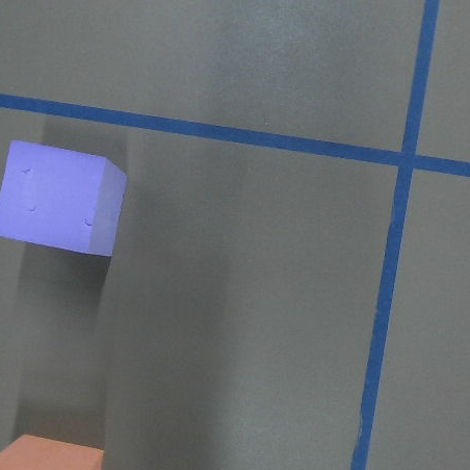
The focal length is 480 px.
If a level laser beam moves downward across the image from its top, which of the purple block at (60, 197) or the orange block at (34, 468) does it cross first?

The purple block

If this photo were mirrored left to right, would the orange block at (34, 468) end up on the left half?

No

